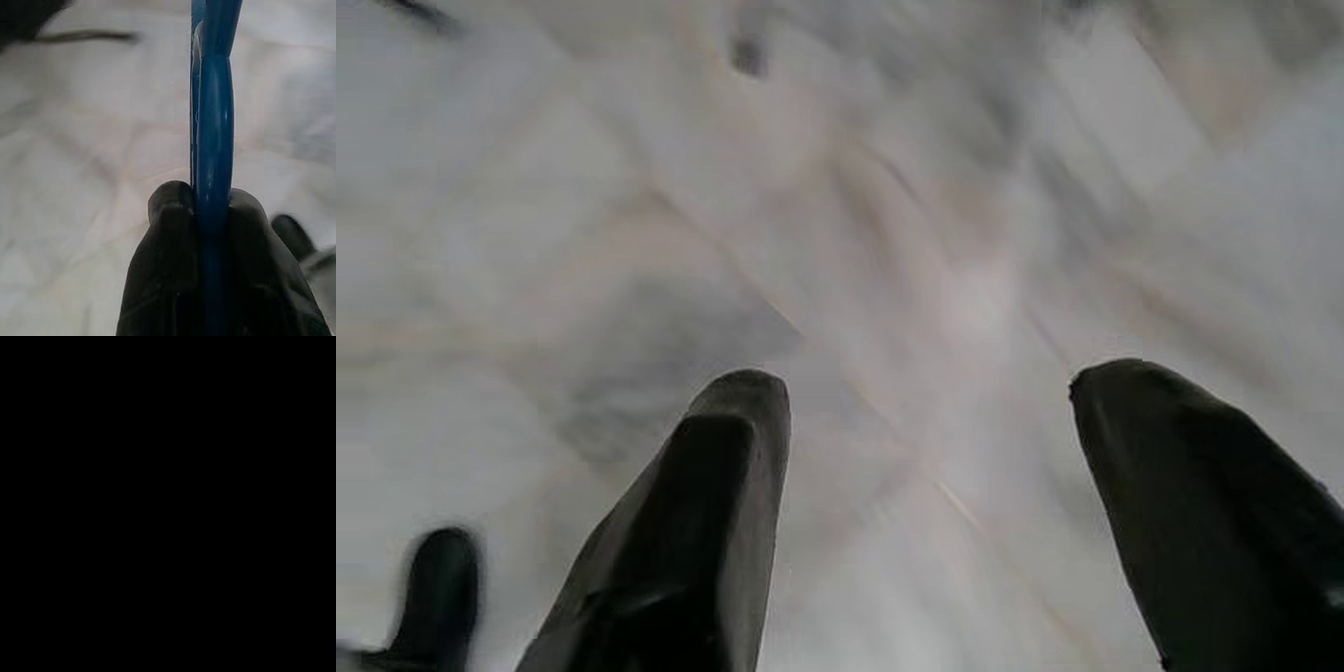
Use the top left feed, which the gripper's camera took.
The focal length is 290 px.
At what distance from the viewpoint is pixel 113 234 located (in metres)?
0.751

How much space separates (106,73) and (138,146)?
23.6 cm

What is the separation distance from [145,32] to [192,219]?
0.825 metres

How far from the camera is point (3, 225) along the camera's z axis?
86.0 cm

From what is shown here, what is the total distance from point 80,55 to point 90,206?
0.434 meters

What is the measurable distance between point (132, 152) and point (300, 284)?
2.346ft

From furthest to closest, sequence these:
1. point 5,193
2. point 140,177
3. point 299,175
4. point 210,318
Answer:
point 5,193 → point 140,177 → point 299,175 → point 210,318

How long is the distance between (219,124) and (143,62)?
777 mm

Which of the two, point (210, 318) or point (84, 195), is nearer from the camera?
point (210, 318)

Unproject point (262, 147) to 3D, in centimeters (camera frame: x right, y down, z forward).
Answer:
(21.7, -4.7, 64.5)

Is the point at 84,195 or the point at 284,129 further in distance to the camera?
the point at 84,195

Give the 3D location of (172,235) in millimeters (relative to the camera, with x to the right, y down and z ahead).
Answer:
(1, 16, 68)

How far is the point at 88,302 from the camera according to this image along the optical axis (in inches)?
30.08

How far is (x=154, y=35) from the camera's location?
31.21 inches

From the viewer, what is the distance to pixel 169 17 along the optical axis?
79.0cm

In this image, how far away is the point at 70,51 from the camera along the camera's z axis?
835 mm

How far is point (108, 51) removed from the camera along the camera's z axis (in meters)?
0.812

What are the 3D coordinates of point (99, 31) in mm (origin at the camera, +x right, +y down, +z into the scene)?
(-196, -392, 821)

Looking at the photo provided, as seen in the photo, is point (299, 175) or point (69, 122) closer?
point (299, 175)

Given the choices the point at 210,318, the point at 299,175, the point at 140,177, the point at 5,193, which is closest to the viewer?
the point at 210,318

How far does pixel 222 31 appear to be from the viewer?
0.070 metres

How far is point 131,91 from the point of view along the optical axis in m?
0.788

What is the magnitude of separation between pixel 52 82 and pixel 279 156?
664 mm
